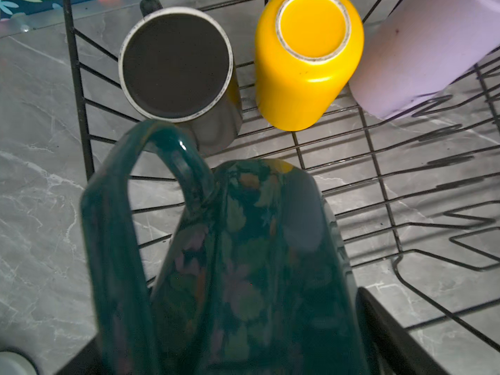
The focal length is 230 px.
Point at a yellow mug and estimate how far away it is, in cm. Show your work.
Position in the image: (308, 64)
Endpoints: (255, 50), (362, 50)
Size in the image = 362 - 255 = 107 px
Real size ≈ 7.5 cm
Distance from the camera = focal length · real size / size in the image = 230 · 7.5 / 107 = 16.1 cm
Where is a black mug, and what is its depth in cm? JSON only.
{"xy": [176, 64], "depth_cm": 16.0}
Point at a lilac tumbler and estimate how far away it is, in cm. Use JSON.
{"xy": [443, 38], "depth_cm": 15.4}
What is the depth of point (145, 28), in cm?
16.3
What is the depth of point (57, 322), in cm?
25.0
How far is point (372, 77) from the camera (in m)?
0.218
